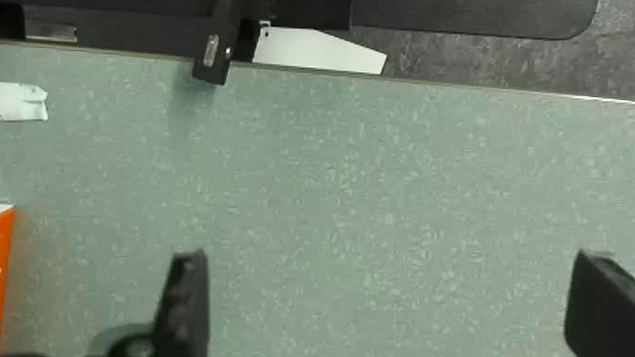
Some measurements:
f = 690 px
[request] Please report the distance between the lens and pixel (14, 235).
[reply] 472 mm
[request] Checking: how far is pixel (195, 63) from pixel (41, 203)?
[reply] 154 mm
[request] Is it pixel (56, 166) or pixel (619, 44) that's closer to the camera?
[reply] pixel (56, 166)
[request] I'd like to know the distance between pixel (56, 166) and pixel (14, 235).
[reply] 61 mm
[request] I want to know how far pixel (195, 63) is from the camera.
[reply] 423 mm
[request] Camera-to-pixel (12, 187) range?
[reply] 466 mm
